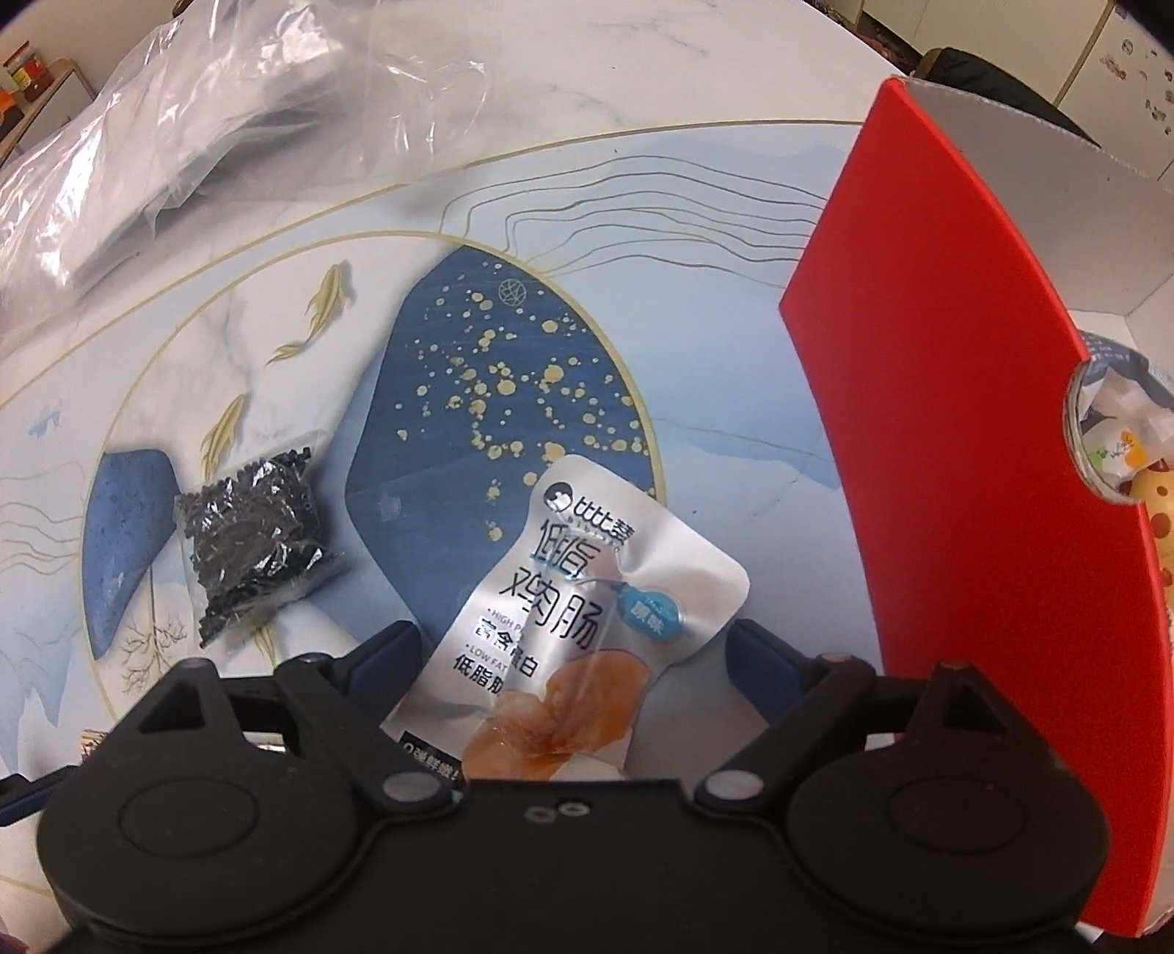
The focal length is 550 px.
For the packet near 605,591, the stationary target, which direction must the red-rimmed box near 972,227 be moved horizontally in the image?

left

Compared with the packet, is the red-rimmed box near 972,227 farther from the camera or closer to it?

closer

Is the packet more than 30 mm wide from edge to edge? (yes/no)

yes

